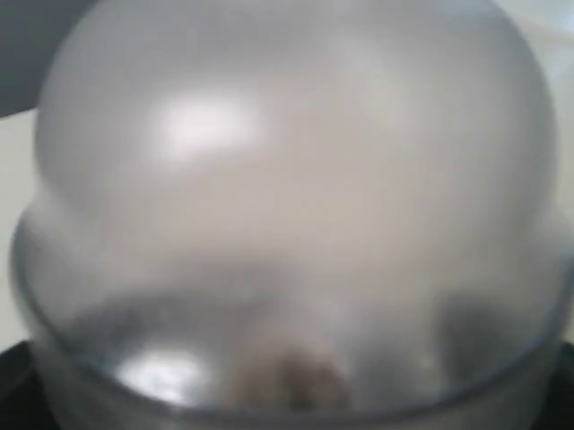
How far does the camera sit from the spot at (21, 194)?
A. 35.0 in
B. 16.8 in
B
